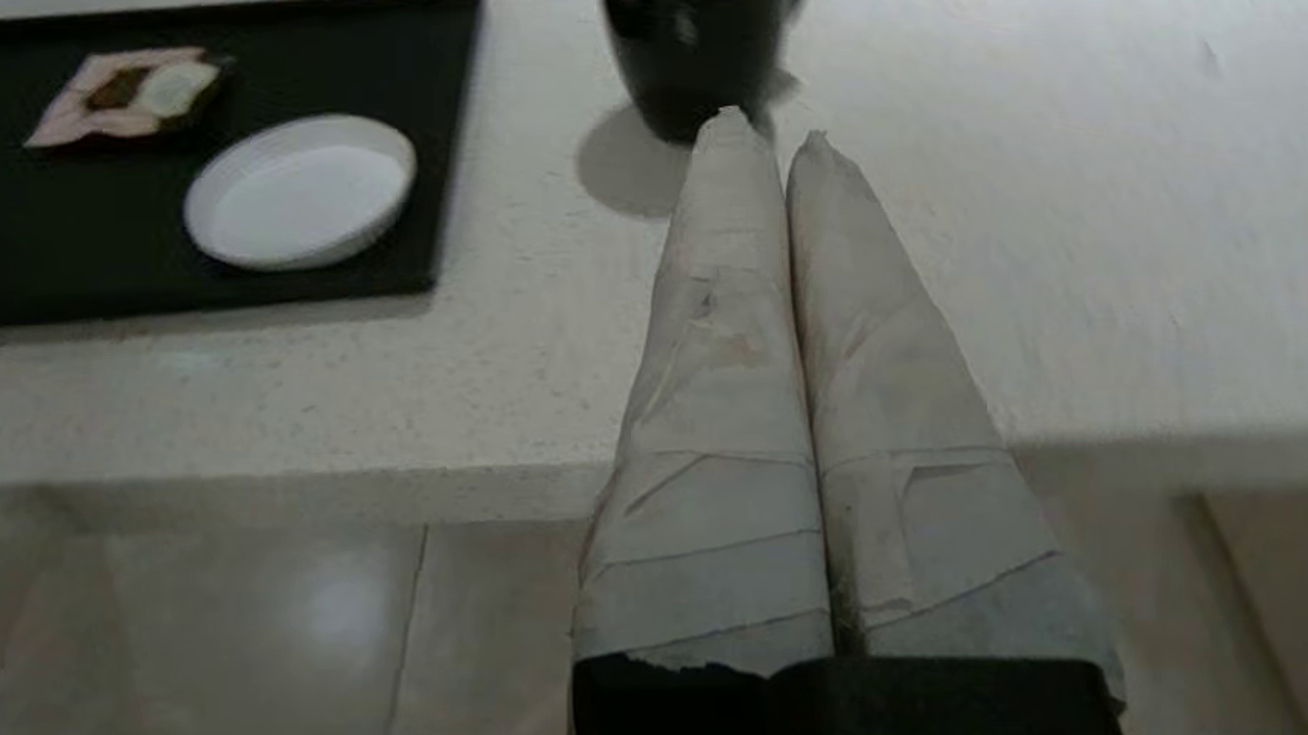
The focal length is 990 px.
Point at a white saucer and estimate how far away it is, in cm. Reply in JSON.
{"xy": [300, 195], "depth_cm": 46.4}
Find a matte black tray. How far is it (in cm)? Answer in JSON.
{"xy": [40, 241], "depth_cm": 46.1}
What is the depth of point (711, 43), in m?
0.440
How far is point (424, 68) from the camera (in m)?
0.549
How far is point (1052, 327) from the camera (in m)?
0.399
